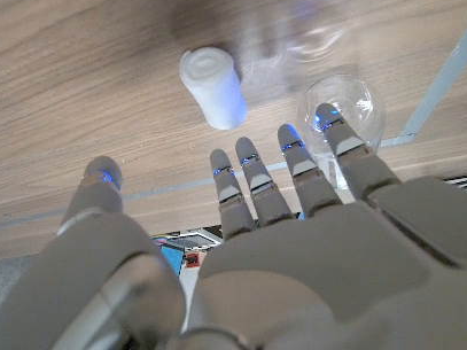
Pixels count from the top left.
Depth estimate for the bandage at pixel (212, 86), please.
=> About 15.8 centimeters from the camera.
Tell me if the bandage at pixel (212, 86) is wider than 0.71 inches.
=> Yes.
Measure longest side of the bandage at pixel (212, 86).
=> About 5.7 centimeters.
